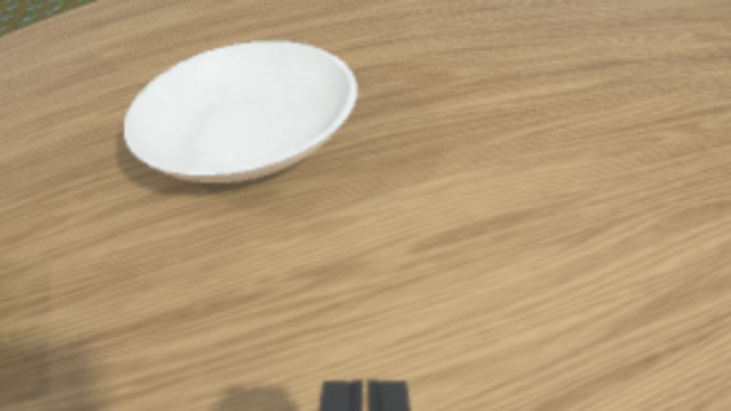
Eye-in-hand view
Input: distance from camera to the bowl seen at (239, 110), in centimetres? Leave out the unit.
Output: 27.0
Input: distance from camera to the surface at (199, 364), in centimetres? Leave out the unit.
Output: 17.2
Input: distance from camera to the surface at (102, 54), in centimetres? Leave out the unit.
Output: 34.1
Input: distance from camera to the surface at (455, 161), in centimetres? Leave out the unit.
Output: 24.3
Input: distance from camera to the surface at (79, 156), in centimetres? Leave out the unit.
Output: 25.8
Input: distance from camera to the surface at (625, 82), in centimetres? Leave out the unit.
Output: 29.8
